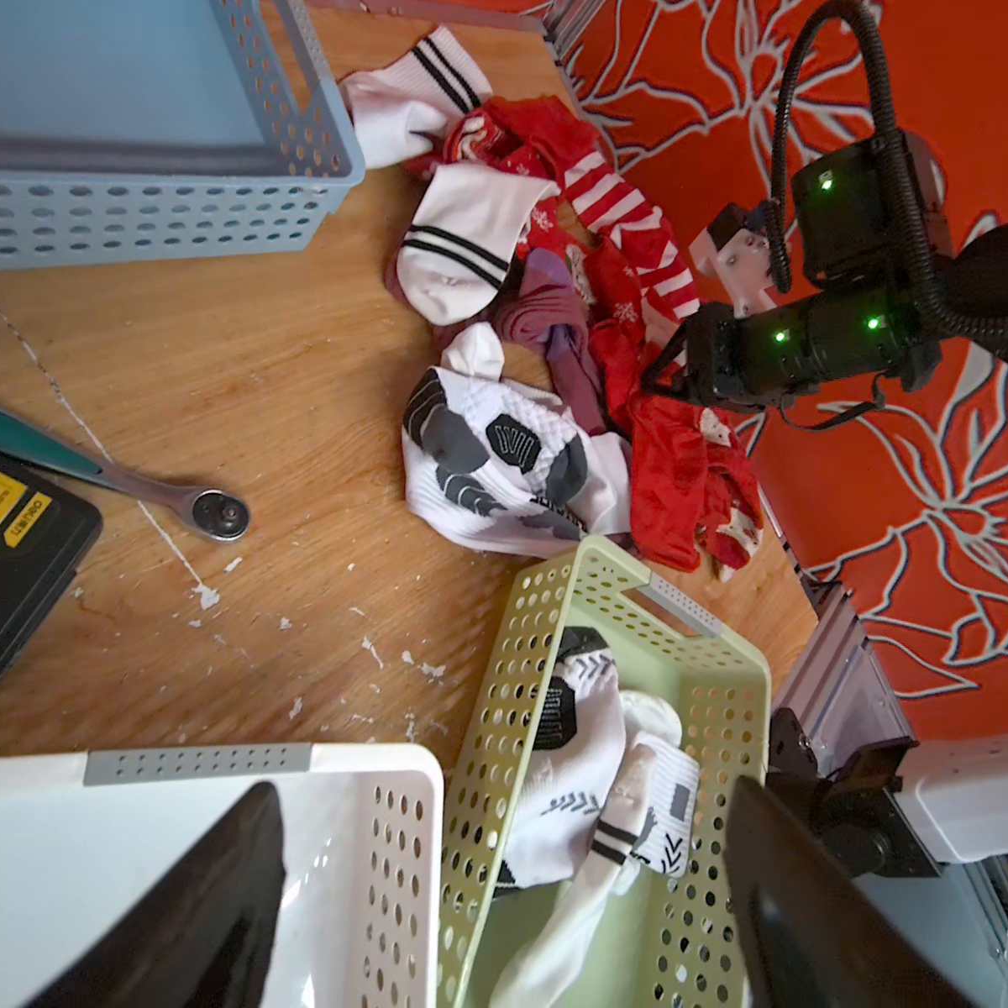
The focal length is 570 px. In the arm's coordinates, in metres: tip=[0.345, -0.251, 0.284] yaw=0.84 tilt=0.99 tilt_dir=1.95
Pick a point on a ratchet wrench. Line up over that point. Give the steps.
Ratchet wrench: pixel (92, 469)
Going straight down, the gripper lands at: (262, 759)
Offset right in the picture ≈ -0.084 m
Offset up in the picture ≈ 0.124 m
Picture right, in the arm's axes = (cos(yaw), sin(yaw)) = (cos(0.84), sin(0.84)) = (0.667, 0.745)
Picture up, in the arm's axes = (-sin(yaw), cos(yaw)) = (-0.745, 0.667)
Move = offset right × picture right + offset up × picture up = -0.084 × (0.667, 0.745) + 0.124 × (-0.745, 0.667) = (-0.148, 0.020) m
Target = tip + move = (0.345, -0.251) + (-0.148, 0.020) = (0.197, -0.231) m
Distance to move = √((-0.148)² + 0.020²) = 0.149 m
Lined up before moving (within 0.02 m)? 0.149 ≥ 0.02, so no
